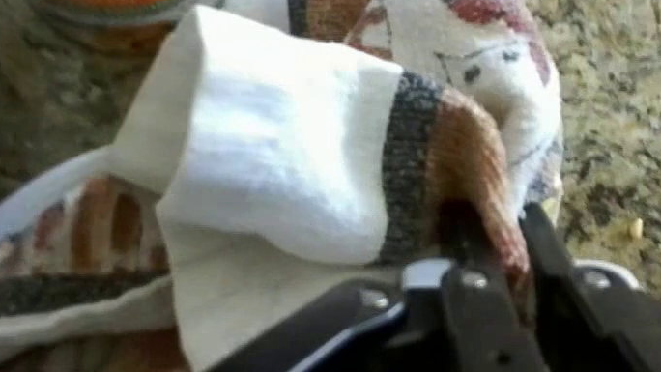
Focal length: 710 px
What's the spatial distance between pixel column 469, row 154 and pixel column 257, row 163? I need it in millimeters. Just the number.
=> 43
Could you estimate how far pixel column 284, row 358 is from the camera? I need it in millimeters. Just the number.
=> 105
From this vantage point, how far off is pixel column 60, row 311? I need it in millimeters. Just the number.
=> 172
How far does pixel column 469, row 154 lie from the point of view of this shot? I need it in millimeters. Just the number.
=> 142
